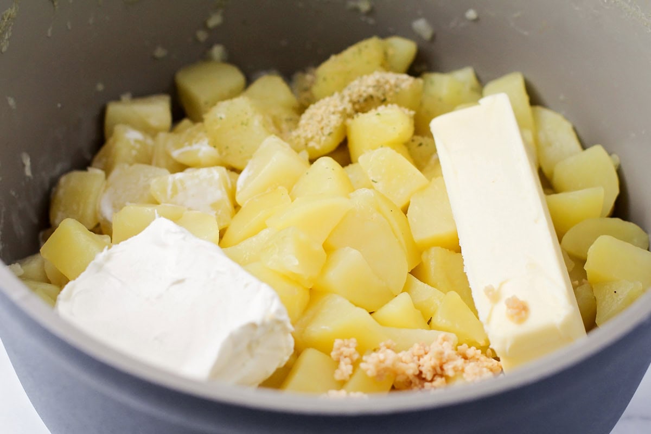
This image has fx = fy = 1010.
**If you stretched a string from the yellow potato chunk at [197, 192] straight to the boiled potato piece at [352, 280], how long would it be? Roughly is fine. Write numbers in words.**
nine centimetres

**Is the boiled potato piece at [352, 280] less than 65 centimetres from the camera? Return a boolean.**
true

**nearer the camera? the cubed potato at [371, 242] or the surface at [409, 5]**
the cubed potato at [371, 242]

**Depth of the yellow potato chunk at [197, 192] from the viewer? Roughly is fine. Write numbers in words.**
forty-five centimetres

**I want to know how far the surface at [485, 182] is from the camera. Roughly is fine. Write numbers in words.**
forty-three centimetres

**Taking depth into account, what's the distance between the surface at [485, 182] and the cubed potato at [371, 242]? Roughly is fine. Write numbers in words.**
five centimetres

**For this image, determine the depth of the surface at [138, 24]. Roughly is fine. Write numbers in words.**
fifty centimetres

